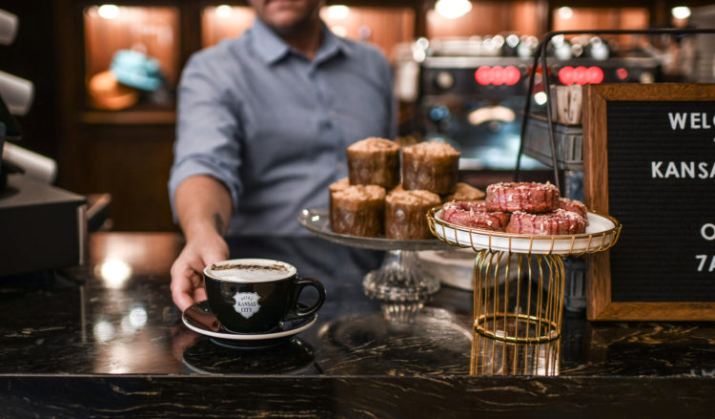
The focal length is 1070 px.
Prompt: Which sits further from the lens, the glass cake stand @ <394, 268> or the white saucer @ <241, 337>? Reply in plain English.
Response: Probably the glass cake stand.

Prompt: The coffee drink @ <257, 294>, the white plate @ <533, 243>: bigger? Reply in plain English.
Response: It'd be the white plate.

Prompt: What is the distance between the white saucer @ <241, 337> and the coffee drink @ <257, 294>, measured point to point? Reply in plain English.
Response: Straight line: 6 cm.

